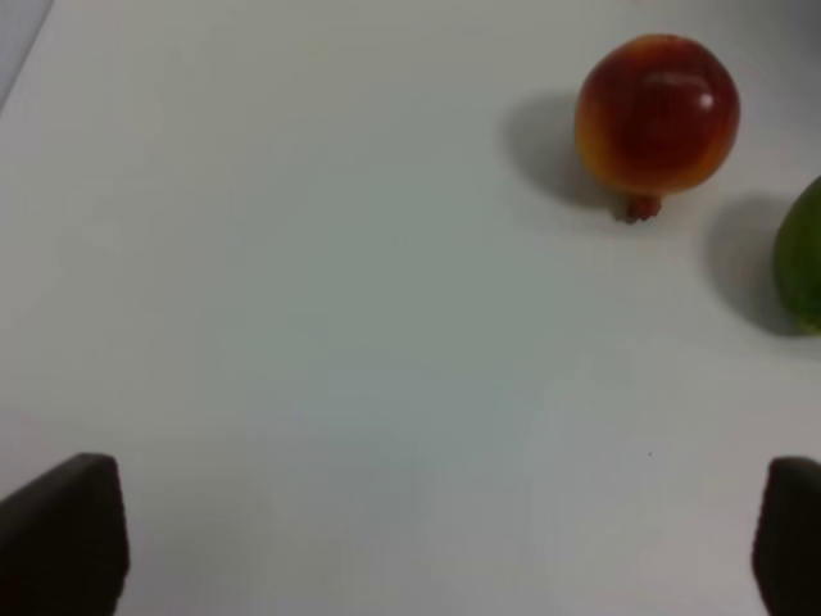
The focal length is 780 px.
- Seen through the back of a slide of this image, which side holds the lime near [802, 257], left or right?
- Left
- After rotating the frame by 180°, which direction from the pomegranate near [657, 116], left or right, would you look to find the lime near [802, 257]?
- Left
- If the hand sits mid-frame, which side of it, right or left, has more room to spare because of the pomegranate near [657, 116]?
- Left
